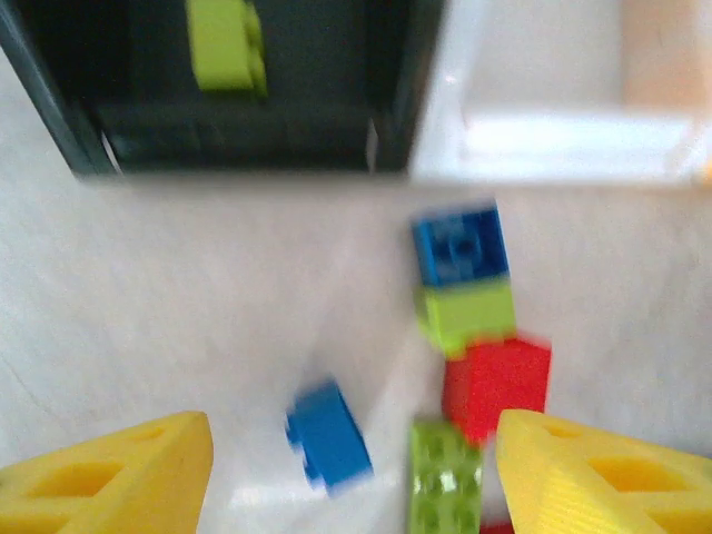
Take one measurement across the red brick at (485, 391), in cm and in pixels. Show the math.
Physical size: about 4.3 cm
Endpoints: (443, 391), (546, 391)
Size in the image = 546 - 443 = 103 px
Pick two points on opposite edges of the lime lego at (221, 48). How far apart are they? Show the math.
Physical size: about 2.7 cm
Endpoints: (190, 51), (263, 45)
Size in the image = sqrt((263 - 190)^2 + (51 - 45)^2) = 73 px
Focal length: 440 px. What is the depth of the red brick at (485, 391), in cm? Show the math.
Distance from the camera = focal length * physical size / size in the image = 440 * 4.3 / 103 = 18.4 cm
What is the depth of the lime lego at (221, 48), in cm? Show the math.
Distance from the camera = focal length * physical size / size in the image = 440 * 2.7 / 73 = 16.3 cm
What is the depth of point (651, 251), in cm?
20.9
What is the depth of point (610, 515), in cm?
5.5
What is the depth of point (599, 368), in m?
0.208
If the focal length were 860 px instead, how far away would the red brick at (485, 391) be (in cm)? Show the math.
Distance from the camera = focal length * physical size / size in the image = 860 * 4.3 / 103 = 35.9 cm
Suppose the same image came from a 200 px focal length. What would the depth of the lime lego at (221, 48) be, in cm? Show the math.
Distance from the camera = focal length * physical size / size in the image = 200 * 2.7 / 73 = 7.4 cm
